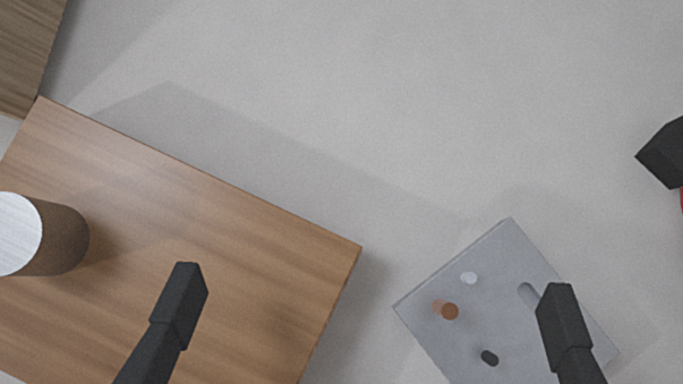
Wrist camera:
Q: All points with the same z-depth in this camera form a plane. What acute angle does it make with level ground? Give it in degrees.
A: 11 deg
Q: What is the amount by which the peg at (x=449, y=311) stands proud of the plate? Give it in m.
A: 0.023m
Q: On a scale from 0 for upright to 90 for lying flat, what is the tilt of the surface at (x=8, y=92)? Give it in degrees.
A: 30 deg
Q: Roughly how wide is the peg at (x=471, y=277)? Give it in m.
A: 0.005m
